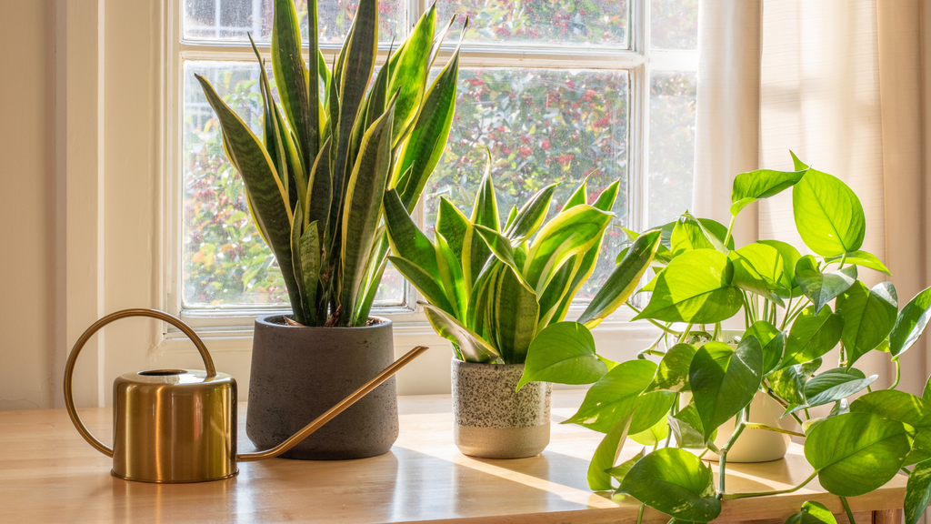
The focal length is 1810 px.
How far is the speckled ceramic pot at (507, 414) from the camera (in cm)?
181.1
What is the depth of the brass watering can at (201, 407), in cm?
172.3
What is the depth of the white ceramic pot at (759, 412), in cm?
182.3
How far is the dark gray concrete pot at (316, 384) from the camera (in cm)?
180.4
